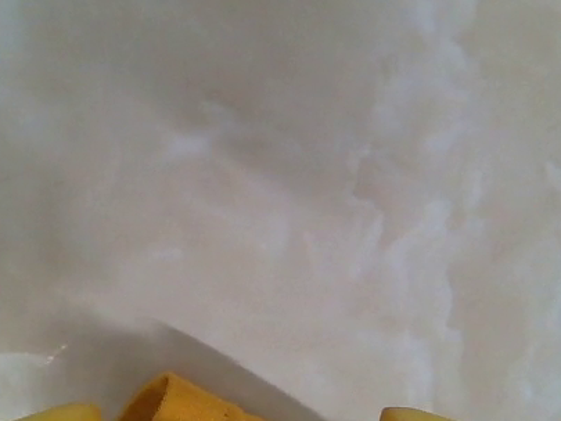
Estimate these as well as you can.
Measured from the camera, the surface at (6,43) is 4.0 in away.
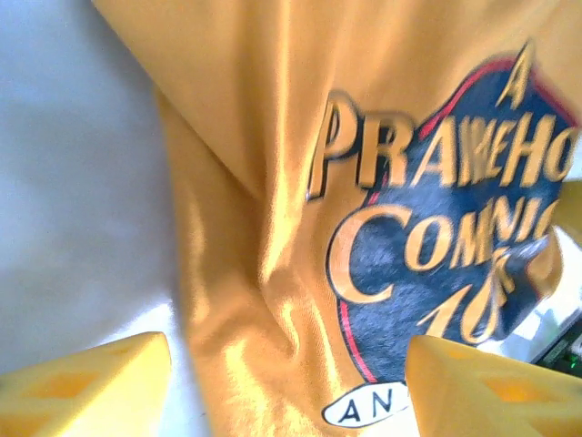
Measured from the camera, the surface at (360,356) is 5.8 in away.
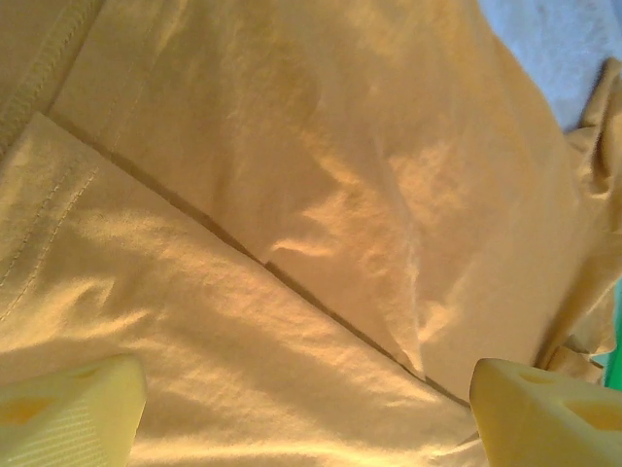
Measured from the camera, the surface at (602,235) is 17.6 in away.
